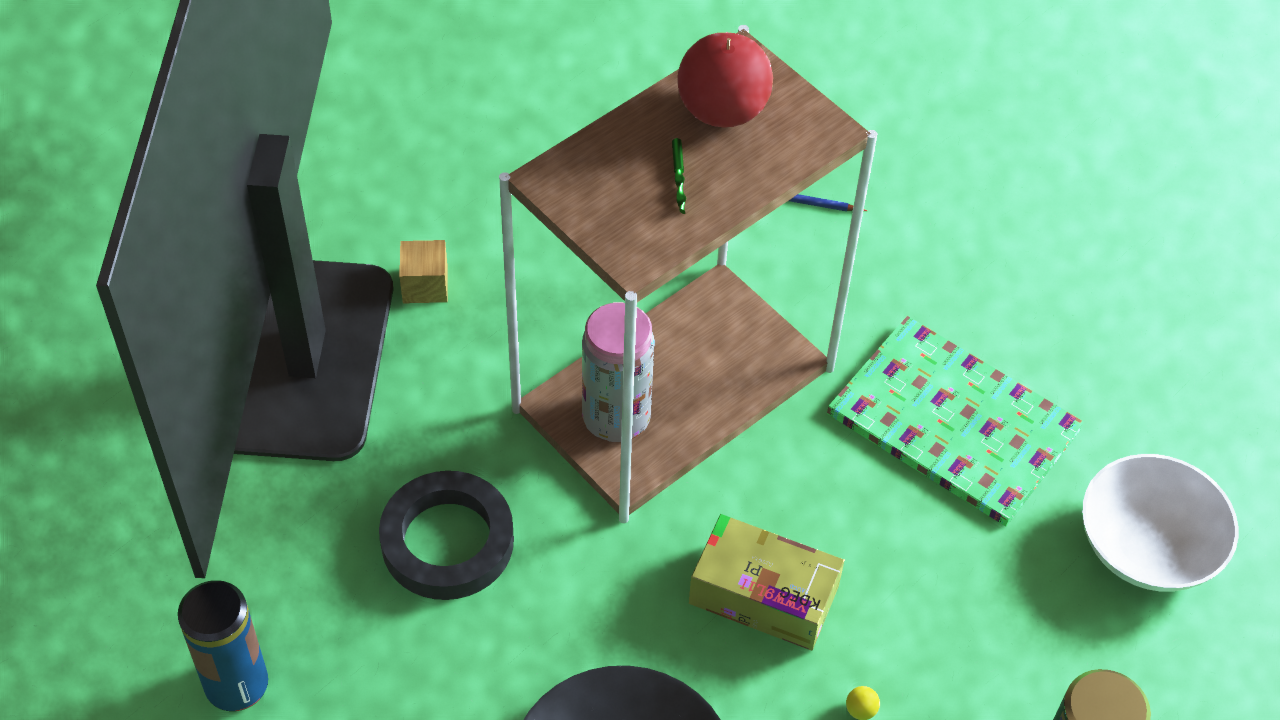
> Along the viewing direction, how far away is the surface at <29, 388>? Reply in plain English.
The surface at <29, 388> sits about 1.77 m away.
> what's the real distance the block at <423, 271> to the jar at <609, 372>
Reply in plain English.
Straight line: 0.26 m.
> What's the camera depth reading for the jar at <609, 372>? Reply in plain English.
About 1.64 m.
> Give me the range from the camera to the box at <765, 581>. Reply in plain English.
Around 1.62 m.
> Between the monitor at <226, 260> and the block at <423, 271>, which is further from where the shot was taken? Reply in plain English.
The block is deeper.
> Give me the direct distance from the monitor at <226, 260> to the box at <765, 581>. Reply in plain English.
0.51 m or so.
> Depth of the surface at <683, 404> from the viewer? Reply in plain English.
The camera is 1.76 m from the surface at <683, 404>.
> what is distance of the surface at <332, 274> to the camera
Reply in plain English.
The camera is 1.84 m from the surface at <332, 274>.
